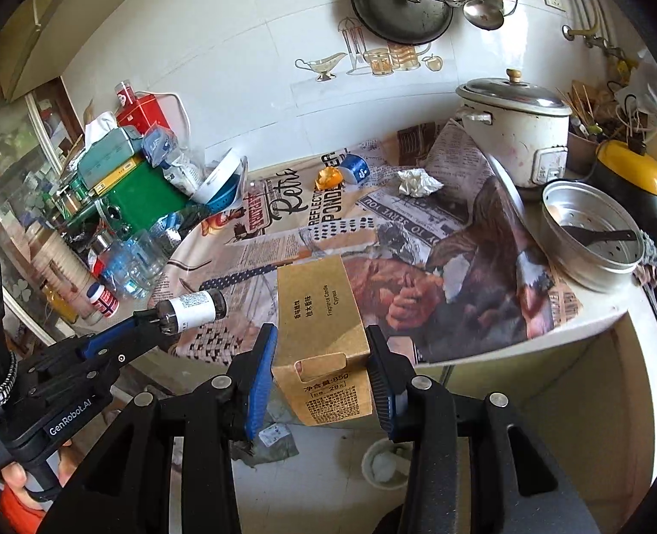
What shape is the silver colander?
Round bowl shape
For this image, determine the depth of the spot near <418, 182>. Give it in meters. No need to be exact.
0.45 m.
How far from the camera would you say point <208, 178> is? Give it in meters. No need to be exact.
0.55 m.
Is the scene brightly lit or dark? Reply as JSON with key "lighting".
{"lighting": "brightly lit"}
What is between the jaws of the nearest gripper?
A brown cardboard box
